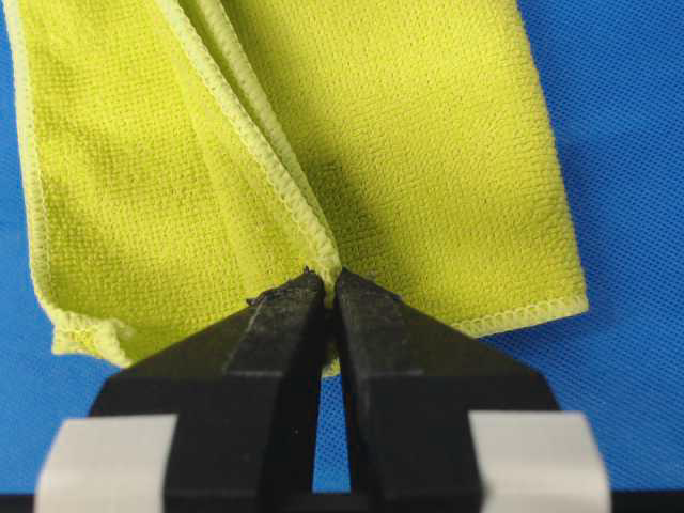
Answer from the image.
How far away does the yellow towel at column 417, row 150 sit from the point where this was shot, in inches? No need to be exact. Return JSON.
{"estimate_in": 7}
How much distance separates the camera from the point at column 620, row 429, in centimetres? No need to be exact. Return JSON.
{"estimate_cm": 20}
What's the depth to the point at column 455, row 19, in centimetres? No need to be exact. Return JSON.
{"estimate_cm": 19}
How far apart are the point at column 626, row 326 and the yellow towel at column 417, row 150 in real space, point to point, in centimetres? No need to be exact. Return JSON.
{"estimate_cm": 8}
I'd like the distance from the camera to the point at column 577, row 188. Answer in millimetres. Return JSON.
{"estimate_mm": 204}
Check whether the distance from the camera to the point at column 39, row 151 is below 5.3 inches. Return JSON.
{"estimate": false}
